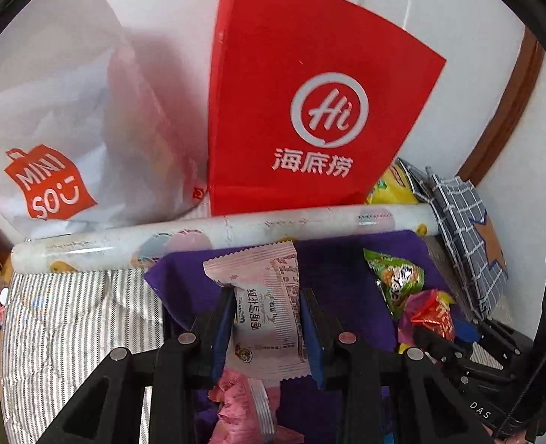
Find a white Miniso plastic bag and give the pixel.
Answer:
(52,125)

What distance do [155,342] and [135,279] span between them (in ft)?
0.23

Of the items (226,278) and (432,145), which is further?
(432,145)

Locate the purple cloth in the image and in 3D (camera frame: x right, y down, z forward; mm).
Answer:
(338, 268), at (75, 53, 257)

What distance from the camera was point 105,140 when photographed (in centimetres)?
13.3

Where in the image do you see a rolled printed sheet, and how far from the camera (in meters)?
(232, 230), 0.219 meters

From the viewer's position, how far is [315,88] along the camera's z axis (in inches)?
7.25

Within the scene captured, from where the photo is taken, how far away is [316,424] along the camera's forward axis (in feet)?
0.46

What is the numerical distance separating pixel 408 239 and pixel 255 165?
23.4cm

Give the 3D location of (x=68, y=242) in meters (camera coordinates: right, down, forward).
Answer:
(-0.205, 0.017, 0.164)

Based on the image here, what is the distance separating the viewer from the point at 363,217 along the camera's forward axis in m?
0.27

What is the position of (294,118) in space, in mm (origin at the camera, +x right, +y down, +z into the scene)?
(21, -99, 206)

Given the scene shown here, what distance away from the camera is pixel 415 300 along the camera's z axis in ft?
0.60

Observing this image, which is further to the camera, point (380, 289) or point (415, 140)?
point (415, 140)

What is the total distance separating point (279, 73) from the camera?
168mm

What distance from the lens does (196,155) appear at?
310mm

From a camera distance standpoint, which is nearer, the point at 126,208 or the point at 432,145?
the point at 126,208

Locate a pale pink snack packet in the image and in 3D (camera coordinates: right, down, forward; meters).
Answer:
(266, 305), at (-0.003, 0.043, 0.113)

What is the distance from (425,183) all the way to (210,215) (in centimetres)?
38.6

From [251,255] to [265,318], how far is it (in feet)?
0.12

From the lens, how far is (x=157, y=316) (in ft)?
0.61
